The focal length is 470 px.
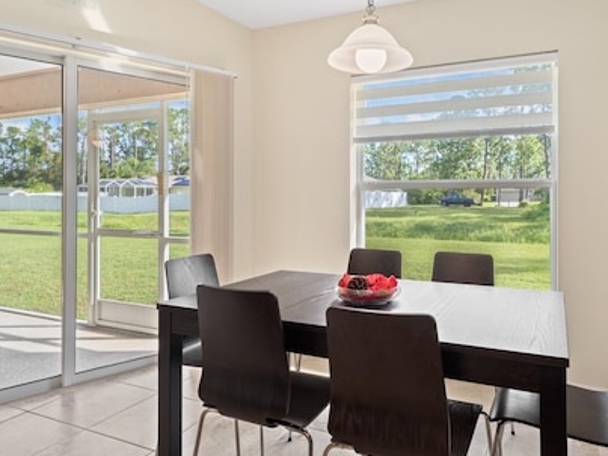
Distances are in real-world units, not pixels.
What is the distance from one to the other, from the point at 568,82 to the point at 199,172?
2.79m

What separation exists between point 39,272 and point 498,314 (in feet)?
9.77

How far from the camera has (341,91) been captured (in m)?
3.75

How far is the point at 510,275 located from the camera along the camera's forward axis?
326 cm

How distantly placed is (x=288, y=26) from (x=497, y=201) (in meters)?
2.28

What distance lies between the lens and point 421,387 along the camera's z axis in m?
1.44

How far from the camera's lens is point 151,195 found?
3.86 meters

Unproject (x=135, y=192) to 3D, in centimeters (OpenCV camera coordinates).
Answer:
(-129, -28, 380)

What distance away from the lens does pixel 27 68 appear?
3.16 metres

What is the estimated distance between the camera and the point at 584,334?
2.92m

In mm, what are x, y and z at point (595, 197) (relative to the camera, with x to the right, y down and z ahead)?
(1865, -195, 2835)

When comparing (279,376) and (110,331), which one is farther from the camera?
(110,331)

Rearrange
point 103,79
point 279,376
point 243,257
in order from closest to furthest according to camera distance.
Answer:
point 279,376 → point 103,79 → point 243,257

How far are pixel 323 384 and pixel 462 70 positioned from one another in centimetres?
239

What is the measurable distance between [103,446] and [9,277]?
1.39 meters

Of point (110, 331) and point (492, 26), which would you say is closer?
point (492, 26)

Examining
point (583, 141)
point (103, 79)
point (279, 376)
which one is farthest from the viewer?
point (103, 79)

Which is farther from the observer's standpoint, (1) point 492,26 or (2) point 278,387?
(1) point 492,26

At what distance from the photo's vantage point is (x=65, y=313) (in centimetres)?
339

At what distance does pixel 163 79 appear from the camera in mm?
3792

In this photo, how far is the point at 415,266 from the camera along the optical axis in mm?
3599

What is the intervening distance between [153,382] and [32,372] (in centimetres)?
75

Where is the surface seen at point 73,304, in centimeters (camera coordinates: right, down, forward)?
(-154, 50, 341)
